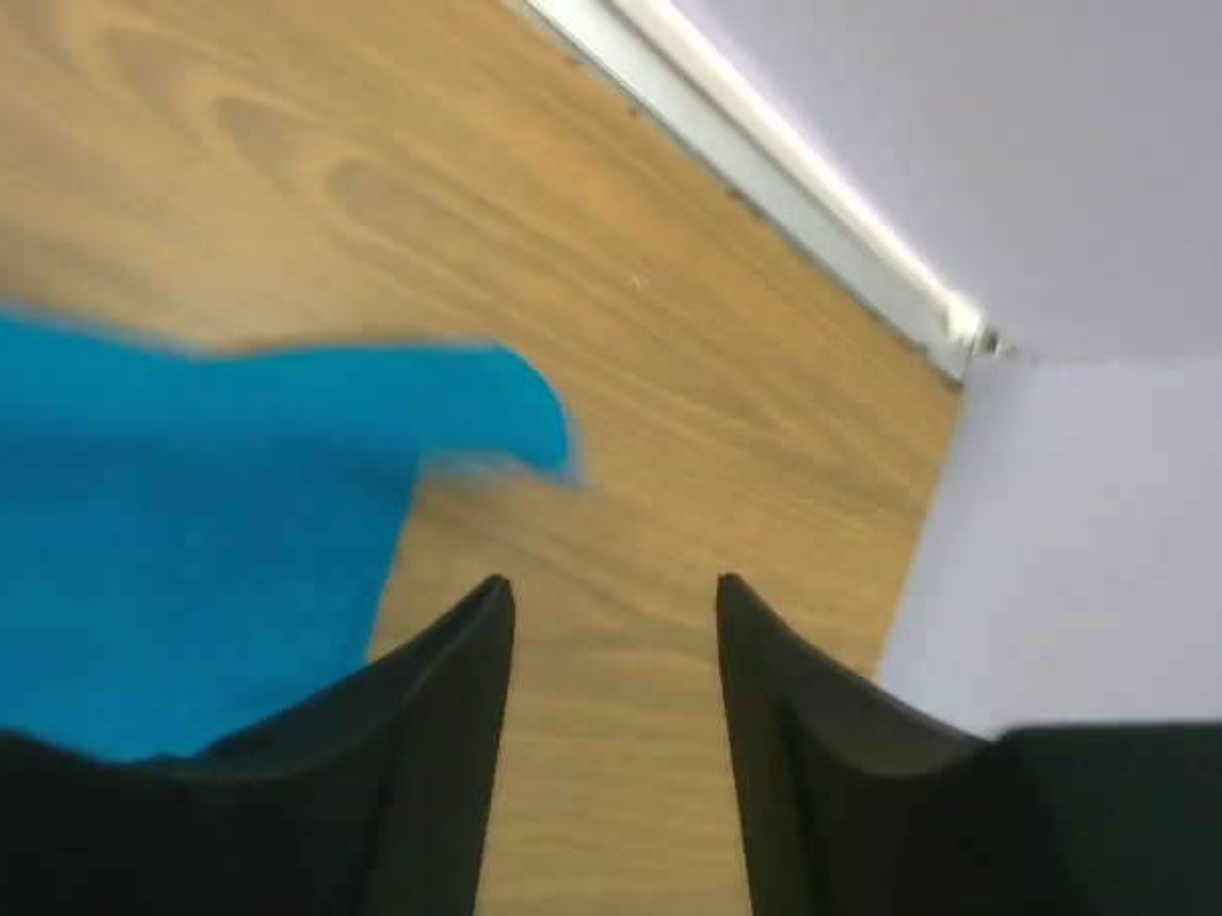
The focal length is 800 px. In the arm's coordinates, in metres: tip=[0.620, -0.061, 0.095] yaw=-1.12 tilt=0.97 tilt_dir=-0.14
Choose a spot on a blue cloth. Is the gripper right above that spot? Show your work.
Blue cloth: pixel (200, 508)
Where the gripper would land: (447, 540)
Gap right in the image ≈ -0.057 m
Gap up in the image ≈ 0.014 m
Image right, in the arm's axes = (cos(yaw), sin(yaw)) = (cos(-1.12), sin(-1.12)) = (0.436, -0.900)
Image up, in the arm's axes = (-sin(yaw), cos(yaw)) = (0.900, 0.436)
Move = gap right × image right + gap up × image up = -0.057 × (0.436, -0.900) + 0.014 × (0.900, 0.436) = (-0.012, 0.057) m
Goal = tip + move = (0.620, -0.061) + (-0.012, 0.057) = (0.608, -0.004) m
Distance to move = √((-0.012)² + 0.057²) = 0.058 m
Lined up (within 0.02 m)? 0.058 ≥ 0.02, so no
